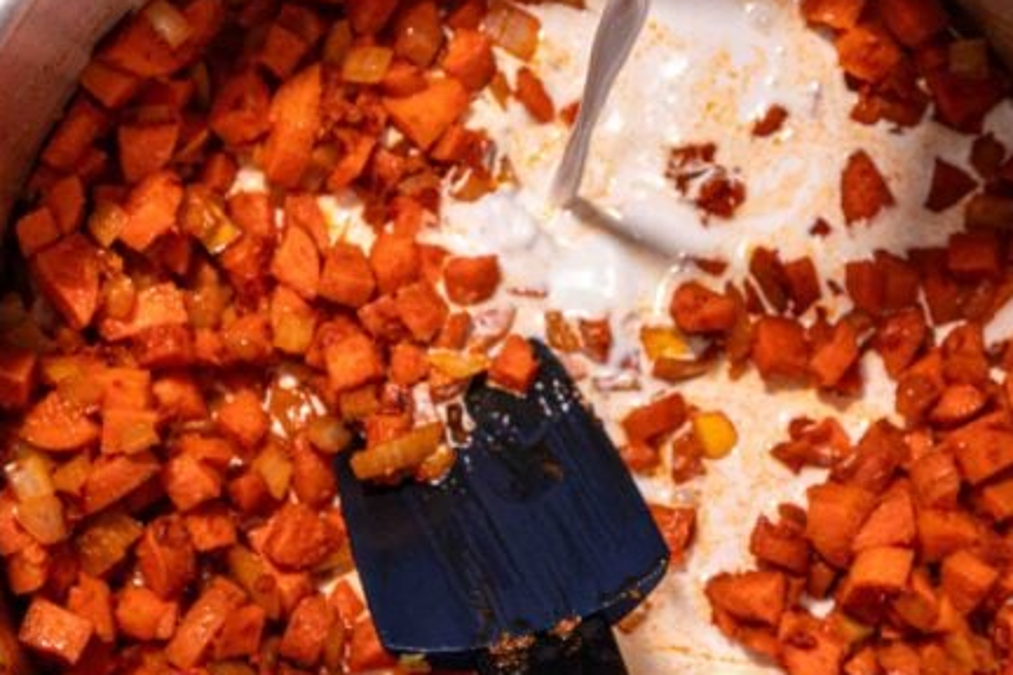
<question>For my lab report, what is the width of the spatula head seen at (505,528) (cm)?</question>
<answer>about 6.0 cm</answer>
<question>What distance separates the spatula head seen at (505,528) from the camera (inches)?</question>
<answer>about 25.7 in</answer>
